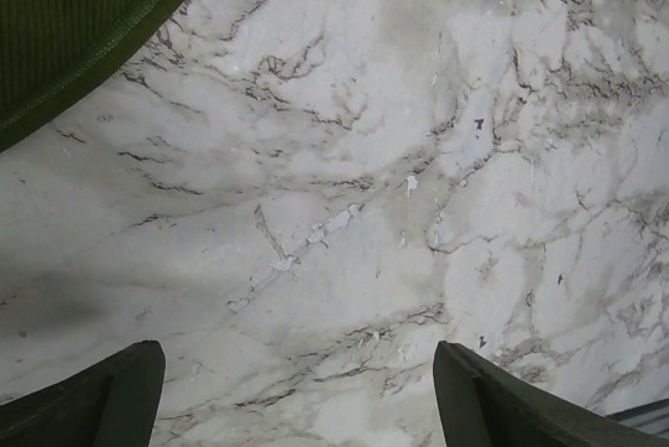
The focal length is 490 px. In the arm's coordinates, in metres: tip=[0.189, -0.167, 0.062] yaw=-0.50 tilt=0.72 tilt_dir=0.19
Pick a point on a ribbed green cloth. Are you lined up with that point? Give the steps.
Ribbed green cloth: pixel (9, 56)
Spot straight below the gripper: (226, 293)
Offset right in the picture ≈ -0.054 m
Offset up in the picture ≈ 0.083 m
Picture right, in the arm's axes = (cos(yaw), sin(yaw)) = (cos(-0.50), sin(-0.50)) = (0.878, -0.479)
Picture up, in the arm's axes = (-sin(yaw), cos(yaw)) = (0.479, 0.878)
Move = offset right × picture right + offset up × picture up = -0.054 × (0.878, -0.479) + 0.083 × (0.479, 0.878) = (-0.008, 0.099) m
Target = tip + move = (0.189, -0.167) + (-0.008, 0.099) = (0.181, -0.068) m
Length of the move = √((-0.008)² + 0.099²) = 0.099 m
Lined up (within 0.02 m)? 0.099 ≥ 0.02, so no
